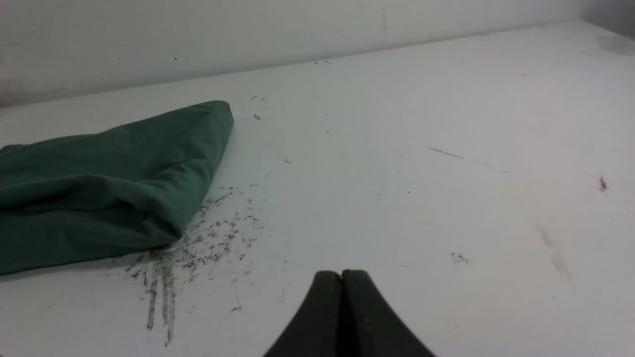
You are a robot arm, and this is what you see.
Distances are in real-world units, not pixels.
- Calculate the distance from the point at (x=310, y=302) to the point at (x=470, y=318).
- Somewhere around 21.2 cm.
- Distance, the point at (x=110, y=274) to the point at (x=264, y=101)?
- approx 33.9 cm
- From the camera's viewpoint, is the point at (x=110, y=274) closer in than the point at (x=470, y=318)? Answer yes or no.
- No
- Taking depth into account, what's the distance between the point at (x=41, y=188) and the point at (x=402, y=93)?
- About 41.6 cm.
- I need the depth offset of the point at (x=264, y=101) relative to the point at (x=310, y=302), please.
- It's 52.8 cm deeper.
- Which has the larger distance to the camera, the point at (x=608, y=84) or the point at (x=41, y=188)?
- The point at (x=608, y=84), I'd say.
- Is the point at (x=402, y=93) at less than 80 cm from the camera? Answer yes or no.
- Yes
